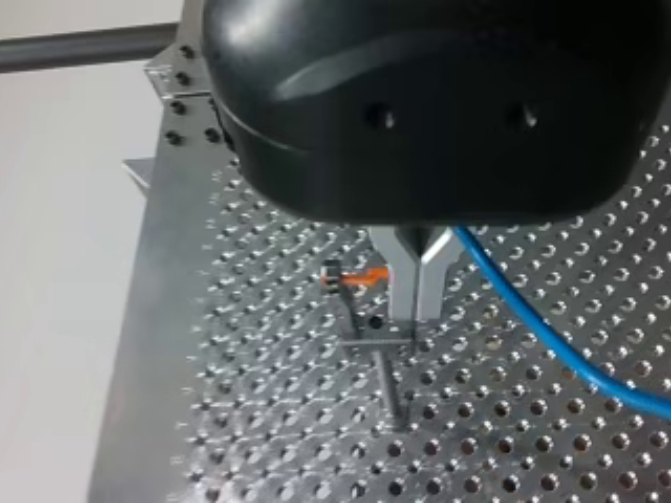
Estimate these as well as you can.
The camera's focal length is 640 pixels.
> Give me the range from the camera to the spot at column 571, row 430. I need it in mm. Answer in JSON.
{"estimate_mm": 337}
> How far do you reckon the spot at column 191, row 185 is from the spot at column 571, row 430, in mm? Answer in JSON.
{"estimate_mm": 299}
> What depth would a depth sensor at the camera report for the spot at column 563, row 447, in mm? Answer in JSON.
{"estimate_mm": 333}
